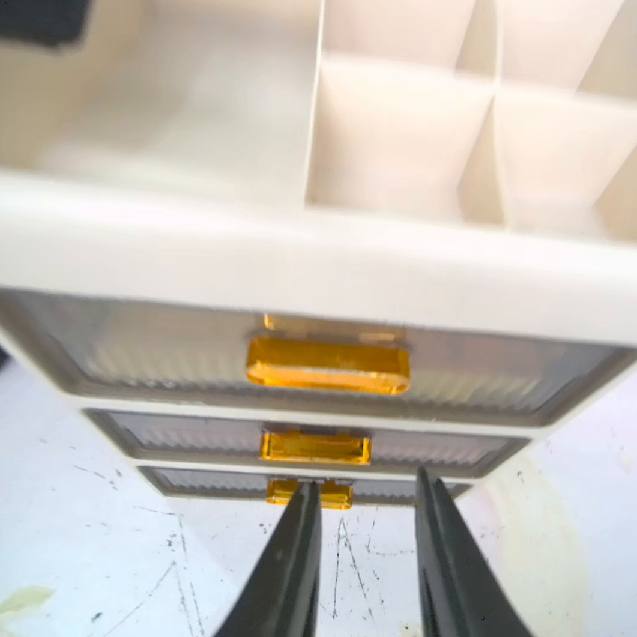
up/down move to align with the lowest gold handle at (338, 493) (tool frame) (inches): 4.7 down
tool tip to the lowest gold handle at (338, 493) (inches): 5.9
